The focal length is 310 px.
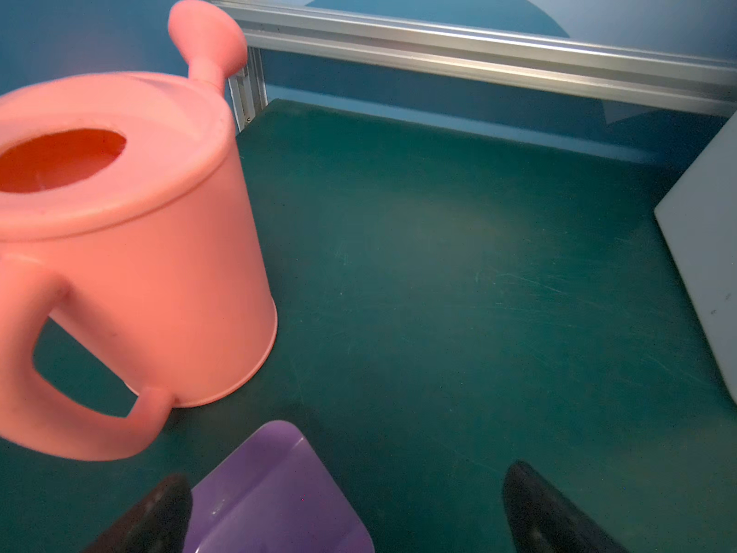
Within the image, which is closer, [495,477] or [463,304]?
[495,477]

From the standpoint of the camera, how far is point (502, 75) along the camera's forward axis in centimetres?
29.5

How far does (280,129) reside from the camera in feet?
1.149

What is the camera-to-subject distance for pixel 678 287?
0.248 meters

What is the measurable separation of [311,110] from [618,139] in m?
0.330

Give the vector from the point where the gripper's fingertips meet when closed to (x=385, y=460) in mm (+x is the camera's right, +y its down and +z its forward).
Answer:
(17, 28, 61)

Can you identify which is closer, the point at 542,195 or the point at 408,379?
the point at 408,379

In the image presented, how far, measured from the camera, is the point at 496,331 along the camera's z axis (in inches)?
8.14

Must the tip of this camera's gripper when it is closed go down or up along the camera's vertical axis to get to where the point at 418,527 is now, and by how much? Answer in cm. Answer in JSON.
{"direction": "down", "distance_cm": 4.8}

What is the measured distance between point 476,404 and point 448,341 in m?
0.038

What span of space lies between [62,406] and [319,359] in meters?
0.116

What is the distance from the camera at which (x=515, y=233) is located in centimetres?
27.0

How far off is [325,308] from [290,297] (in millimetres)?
26

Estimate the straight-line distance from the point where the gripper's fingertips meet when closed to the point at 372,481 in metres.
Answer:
0.065

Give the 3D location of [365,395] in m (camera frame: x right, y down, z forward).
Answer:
(-0.003, 0.063, 0.170)

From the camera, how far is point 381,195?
0.945 feet

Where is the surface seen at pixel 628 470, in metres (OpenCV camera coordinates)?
(0.130, 0.092, 0.161)

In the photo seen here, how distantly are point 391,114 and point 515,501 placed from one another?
1.256 feet

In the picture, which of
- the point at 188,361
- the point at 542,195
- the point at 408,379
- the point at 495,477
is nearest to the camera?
the point at 188,361

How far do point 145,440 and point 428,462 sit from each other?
5.19 inches

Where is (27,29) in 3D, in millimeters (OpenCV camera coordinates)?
(-211, -142, 185)

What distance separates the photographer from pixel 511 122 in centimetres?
36.3

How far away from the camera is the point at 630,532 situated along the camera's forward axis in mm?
144

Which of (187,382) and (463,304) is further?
(463,304)

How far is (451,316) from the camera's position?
0.690 feet

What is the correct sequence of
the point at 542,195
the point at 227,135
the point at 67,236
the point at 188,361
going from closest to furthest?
the point at 67,236 < the point at 227,135 < the point at 188,361 < the point at 542,195

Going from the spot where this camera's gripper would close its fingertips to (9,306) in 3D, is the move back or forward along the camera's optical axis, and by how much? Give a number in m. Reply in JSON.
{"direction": "back", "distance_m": 0.017}
